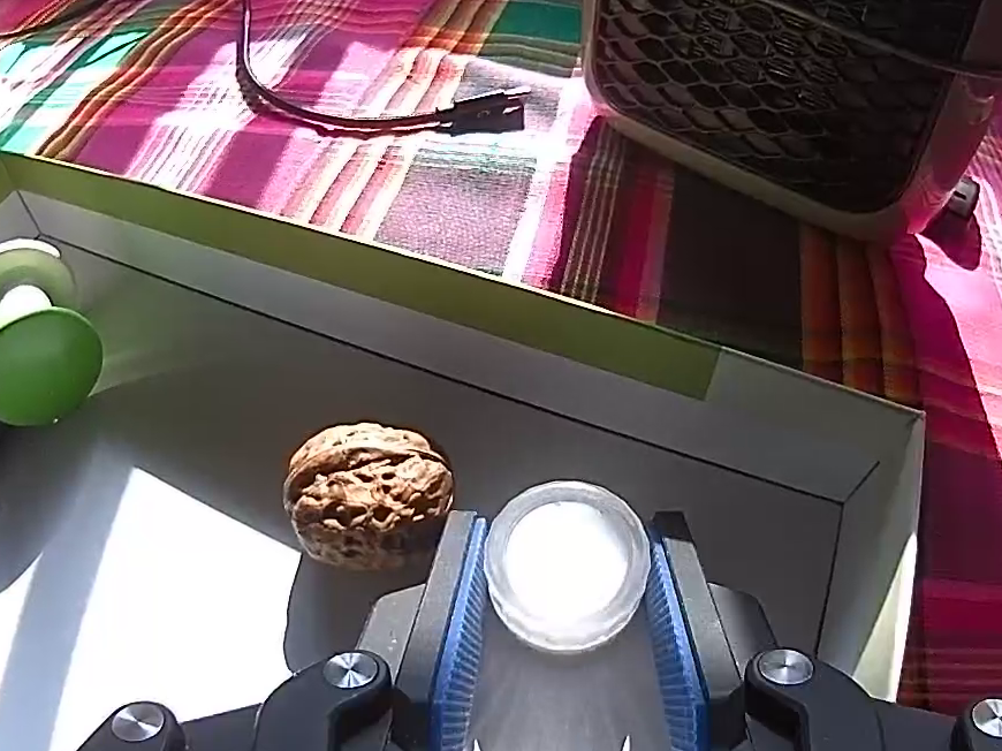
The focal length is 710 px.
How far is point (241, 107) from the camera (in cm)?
21.8
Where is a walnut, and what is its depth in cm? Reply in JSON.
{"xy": [367, 495], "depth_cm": 11.3}
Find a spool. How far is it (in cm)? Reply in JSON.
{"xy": [16, 303], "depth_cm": 12.9}
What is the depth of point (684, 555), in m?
0.105
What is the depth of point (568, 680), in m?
0.116
